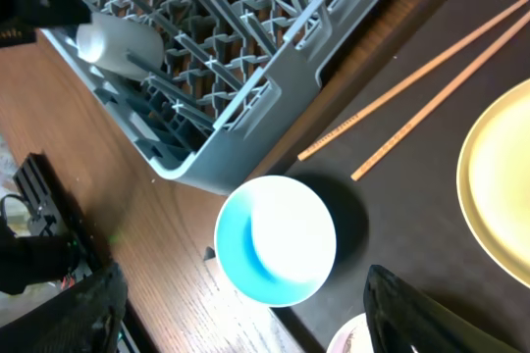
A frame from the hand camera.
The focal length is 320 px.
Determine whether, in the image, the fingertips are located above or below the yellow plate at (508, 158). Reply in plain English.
The fingertips appear below the yellow plate at (508, 158) in the image.
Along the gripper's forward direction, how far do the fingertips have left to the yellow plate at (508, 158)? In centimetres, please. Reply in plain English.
17.4 centimetres forward.
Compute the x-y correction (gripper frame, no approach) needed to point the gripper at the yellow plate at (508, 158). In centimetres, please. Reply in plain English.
Go 22.2 centimetres to the right and 2.5 centimetres down.
